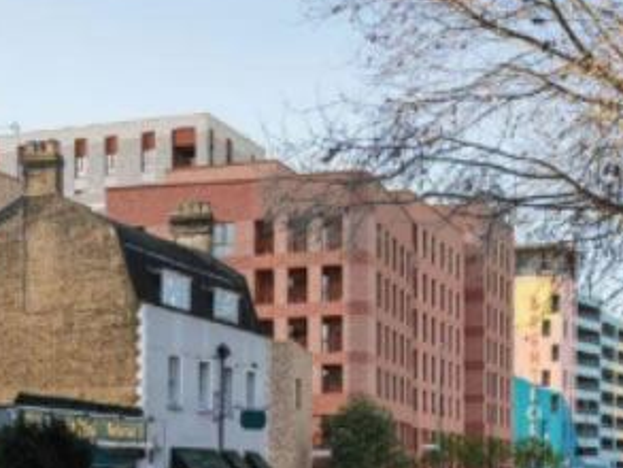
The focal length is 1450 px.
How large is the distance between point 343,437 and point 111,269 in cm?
3222

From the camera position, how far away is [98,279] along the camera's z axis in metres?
50.1

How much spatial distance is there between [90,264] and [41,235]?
2.25m

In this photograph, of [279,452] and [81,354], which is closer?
[81,354]

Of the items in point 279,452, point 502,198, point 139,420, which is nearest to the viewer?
point 502,198

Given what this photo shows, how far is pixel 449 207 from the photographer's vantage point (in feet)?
53.0

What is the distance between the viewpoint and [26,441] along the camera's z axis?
37.0m

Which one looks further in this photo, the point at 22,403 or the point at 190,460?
the point at 190,460

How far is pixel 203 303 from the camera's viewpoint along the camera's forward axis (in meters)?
56.3

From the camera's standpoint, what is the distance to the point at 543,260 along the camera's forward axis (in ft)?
58.2

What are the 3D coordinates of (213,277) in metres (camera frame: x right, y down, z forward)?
(-3.94, 1.76, 58.31)

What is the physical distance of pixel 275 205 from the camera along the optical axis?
1457cm

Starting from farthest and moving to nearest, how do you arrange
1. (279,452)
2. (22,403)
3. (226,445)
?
(279,452)
(226,445)
(22,403)

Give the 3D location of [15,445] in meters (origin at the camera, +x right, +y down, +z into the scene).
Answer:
(-7.47, 5.35, 36.62)

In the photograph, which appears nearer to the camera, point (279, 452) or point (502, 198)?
point (502, 198)

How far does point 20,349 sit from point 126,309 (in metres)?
4.40

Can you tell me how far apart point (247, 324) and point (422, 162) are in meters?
47.3

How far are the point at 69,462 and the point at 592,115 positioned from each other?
2575cm

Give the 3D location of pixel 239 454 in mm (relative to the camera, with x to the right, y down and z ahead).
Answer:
(-2924, 8906, 58462)

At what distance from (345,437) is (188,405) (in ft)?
88.2

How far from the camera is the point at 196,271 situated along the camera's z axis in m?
56.0

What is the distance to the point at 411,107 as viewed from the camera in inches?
604

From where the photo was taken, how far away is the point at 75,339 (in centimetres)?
5046
